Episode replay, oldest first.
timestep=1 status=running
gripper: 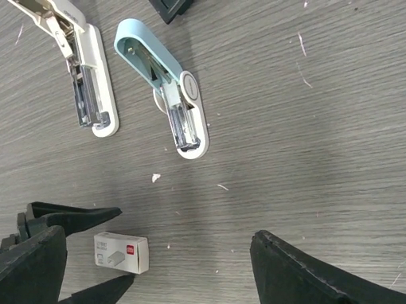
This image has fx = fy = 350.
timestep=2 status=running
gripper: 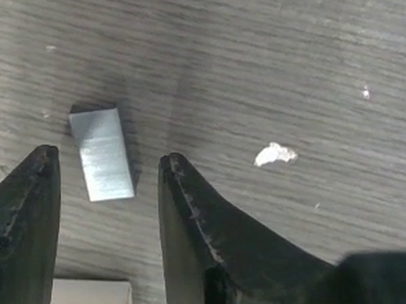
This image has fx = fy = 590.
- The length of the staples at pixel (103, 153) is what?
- 2.7 cm
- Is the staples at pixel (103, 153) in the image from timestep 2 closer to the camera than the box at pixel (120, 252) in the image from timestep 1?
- yes
